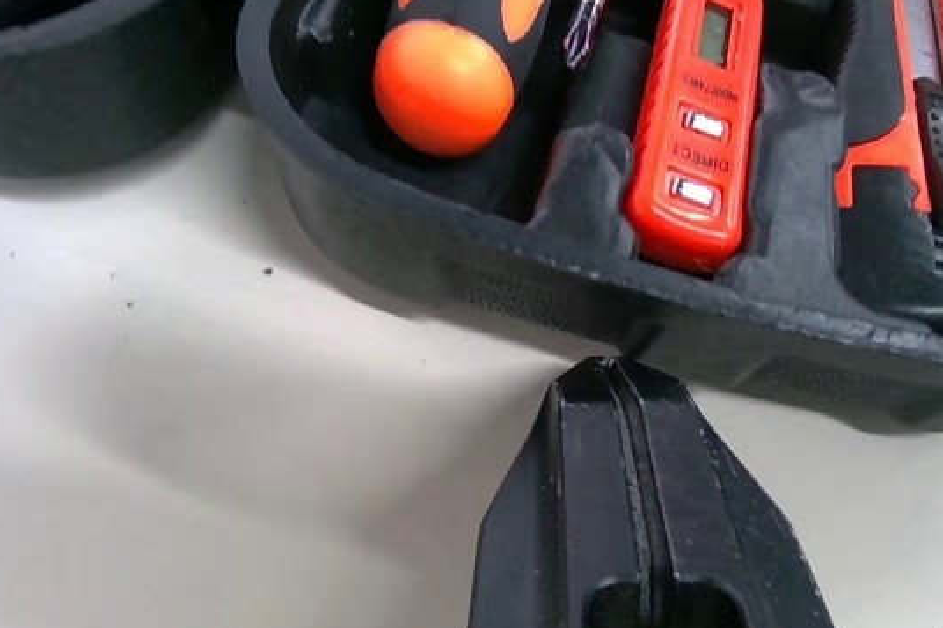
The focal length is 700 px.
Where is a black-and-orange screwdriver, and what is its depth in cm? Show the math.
Position in the image: (465, 32)
Edges: (395, 6), (533, 52)
Size in pixels = √((533 - 395)² + (52 - 6)²) = 145 px
Actual size ≈ 2.2 cm
Distance = focal length × actual size / size in pixels = 700 × 2.2 / 145 = 10.6 cm
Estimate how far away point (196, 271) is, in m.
0.103
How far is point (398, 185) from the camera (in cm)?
8.3
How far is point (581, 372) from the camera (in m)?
0.085
